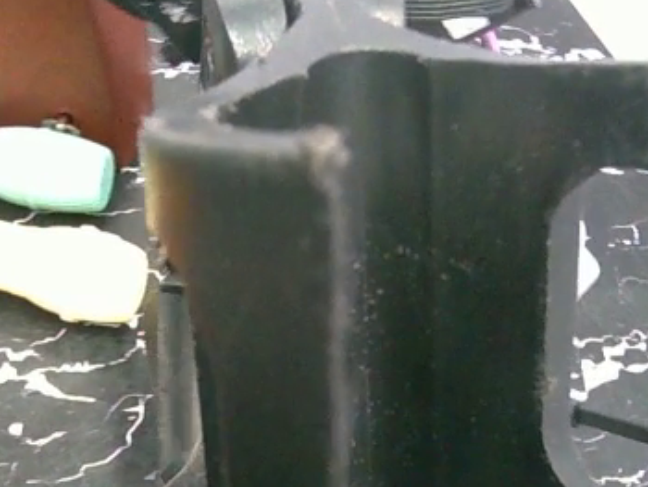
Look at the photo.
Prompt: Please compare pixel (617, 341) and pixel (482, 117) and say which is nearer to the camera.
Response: pixel (482, 117)

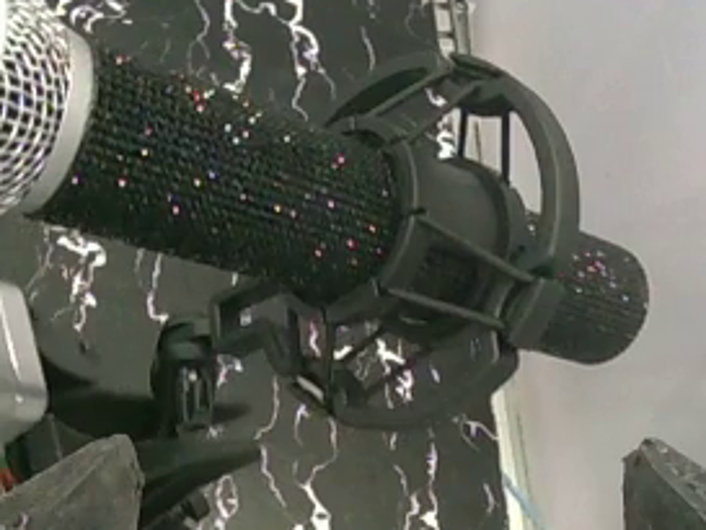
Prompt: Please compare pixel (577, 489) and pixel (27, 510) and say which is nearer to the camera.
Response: pixel (27, 510)

